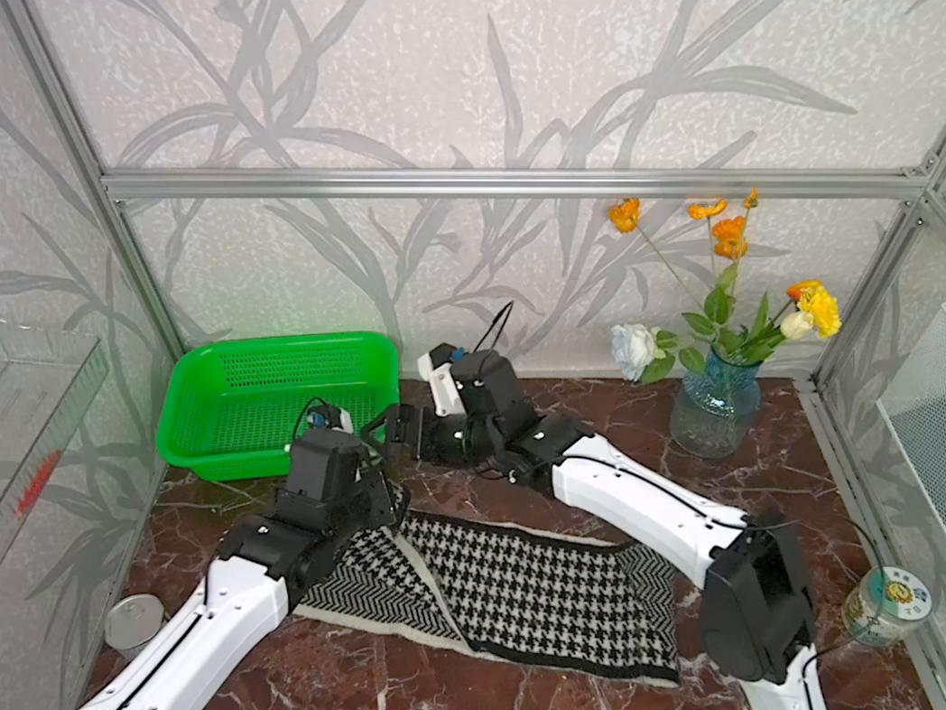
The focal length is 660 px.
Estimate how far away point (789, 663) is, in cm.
57.8
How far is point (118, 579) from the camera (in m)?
1.028
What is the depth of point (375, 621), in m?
0.928
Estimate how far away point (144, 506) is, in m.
1.108
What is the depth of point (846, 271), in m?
1.110
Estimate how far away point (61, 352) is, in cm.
90.1
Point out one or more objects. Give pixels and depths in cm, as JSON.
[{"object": "blue glass vase", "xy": [714, 408], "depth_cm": 103.5}, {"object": "artificial flowers bouquet", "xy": [724, 322], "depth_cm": 94.1}]
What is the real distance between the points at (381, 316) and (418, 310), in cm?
6.7
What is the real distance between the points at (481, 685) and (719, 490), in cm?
49.9
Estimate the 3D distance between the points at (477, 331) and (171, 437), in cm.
54.5
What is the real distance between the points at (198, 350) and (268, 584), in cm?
75.7
